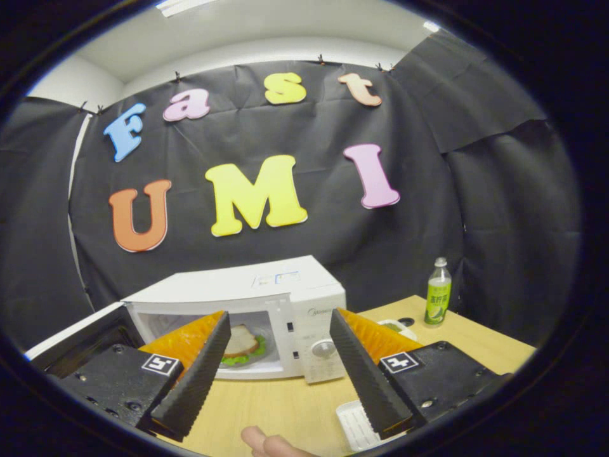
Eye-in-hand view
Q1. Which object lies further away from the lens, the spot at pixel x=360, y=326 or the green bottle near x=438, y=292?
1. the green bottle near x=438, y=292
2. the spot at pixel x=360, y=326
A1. 1. the green bottle near x=438, y=292

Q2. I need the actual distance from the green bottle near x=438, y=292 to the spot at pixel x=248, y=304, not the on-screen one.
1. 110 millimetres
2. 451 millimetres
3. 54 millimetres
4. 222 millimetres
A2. 2. 451 millimetres

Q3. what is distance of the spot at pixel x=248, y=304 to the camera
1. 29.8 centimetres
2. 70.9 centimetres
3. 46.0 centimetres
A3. 1. 29.8 centimetres

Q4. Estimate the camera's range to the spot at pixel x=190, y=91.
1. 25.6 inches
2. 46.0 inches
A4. 1. 25.6 inches

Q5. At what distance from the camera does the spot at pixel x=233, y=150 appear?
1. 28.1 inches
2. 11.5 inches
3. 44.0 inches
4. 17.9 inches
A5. 1. 28.1 inches

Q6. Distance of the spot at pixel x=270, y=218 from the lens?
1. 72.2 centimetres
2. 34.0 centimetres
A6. 1. 72.2 centimetres

